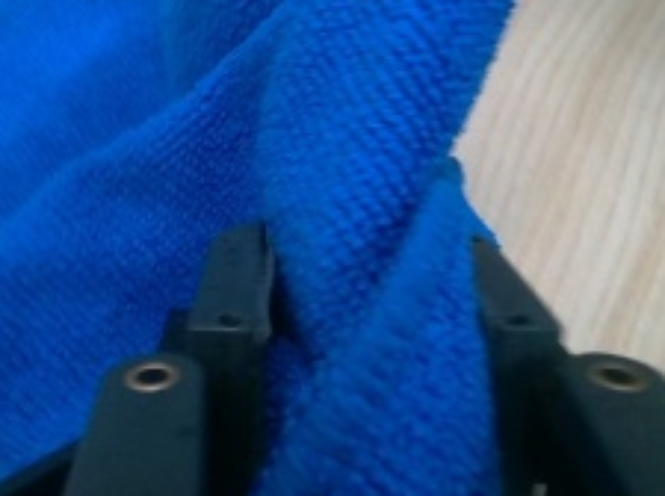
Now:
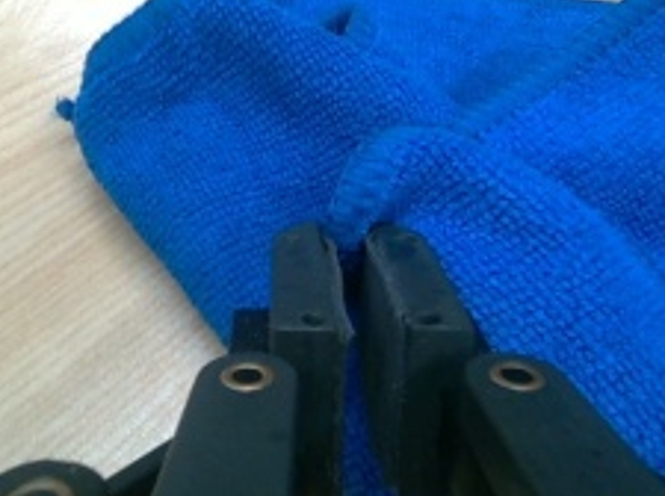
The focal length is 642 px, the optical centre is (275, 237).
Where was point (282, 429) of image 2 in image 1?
on the gripper
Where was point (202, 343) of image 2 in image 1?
out of view
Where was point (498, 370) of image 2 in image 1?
on the gripper
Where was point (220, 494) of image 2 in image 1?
on the gripper
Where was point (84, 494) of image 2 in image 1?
on the gripper
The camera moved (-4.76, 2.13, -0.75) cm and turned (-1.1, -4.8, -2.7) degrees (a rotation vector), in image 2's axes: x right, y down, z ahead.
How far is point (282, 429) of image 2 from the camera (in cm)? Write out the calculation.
In image 1: it moves with the camera, so can't triangulate
Depth ≈ 6.1 cm
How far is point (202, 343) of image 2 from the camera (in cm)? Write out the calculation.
In image 1: out of view, so can't triangulate
Depth ≈ 12.9 cm
